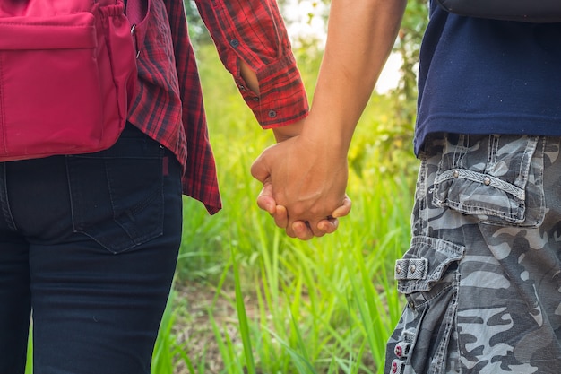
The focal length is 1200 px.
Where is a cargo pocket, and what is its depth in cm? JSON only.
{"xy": [493, 178], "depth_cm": 121.7}
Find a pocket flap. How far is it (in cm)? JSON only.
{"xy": [426, 263], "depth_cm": 126.9}
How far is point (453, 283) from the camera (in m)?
1.243
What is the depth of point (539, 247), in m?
1.212
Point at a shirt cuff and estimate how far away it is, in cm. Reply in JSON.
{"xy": [277, 94], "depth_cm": 149.0}
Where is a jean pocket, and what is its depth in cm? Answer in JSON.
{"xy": [119, 193], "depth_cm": 127.4}
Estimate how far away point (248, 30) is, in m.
1.427
